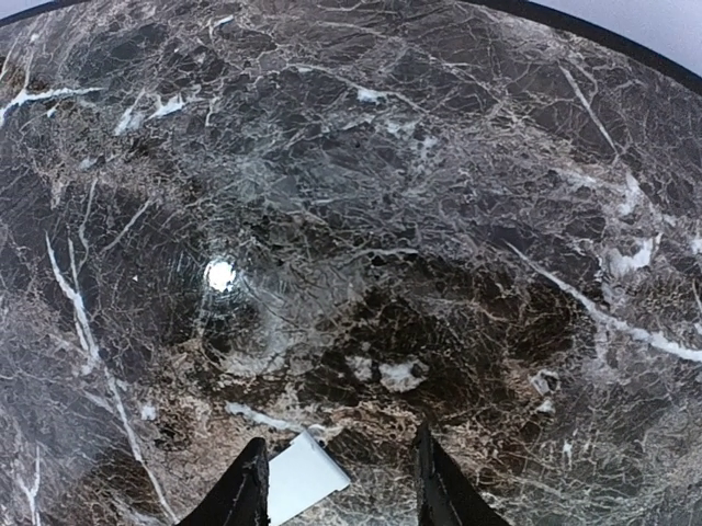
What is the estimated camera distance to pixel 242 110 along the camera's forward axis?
15.2 centimetres

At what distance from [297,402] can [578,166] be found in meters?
0.144

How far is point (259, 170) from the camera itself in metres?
0.146

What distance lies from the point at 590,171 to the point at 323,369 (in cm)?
13.2

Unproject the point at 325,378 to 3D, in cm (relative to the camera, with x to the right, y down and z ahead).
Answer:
(-0.6, 4.2, 13.2)

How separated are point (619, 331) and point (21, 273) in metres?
0.300

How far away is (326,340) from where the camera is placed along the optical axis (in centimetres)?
13.4

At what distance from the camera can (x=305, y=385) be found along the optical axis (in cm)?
13.3

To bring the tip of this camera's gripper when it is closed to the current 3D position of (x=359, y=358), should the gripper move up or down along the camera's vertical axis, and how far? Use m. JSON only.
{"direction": "up", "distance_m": 0.018}

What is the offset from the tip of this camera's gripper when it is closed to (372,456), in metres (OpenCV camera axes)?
(0.011, 0.019, 0.033)

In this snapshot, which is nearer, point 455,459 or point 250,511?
point 250,511

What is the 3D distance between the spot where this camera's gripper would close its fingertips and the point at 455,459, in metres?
0.054

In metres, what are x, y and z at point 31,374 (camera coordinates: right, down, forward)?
(-0.175, 0.062, 0.156)

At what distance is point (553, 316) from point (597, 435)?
54mm

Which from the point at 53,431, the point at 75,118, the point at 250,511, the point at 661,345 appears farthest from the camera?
the point at 75,118

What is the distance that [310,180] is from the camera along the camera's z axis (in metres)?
0.142

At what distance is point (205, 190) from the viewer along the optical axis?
0.490ft

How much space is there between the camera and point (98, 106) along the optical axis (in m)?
0.169

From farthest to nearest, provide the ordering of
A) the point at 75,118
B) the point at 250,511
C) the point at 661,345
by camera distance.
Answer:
the point at 75,118
the point at 661,345
the point at 250,511

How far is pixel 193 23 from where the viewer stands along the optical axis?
0.542ft

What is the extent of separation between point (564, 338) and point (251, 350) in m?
0.118

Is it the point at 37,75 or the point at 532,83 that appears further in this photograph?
the point at 37,75

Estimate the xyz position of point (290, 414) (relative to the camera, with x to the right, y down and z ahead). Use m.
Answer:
(-0.019, 0.057, 0.133)

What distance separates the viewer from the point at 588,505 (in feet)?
0.357

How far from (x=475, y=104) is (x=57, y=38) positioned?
29.1cm

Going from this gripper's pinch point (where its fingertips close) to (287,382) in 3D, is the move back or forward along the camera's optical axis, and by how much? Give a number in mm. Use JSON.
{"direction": "forward", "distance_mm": 41}

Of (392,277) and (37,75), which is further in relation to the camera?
(37,75)
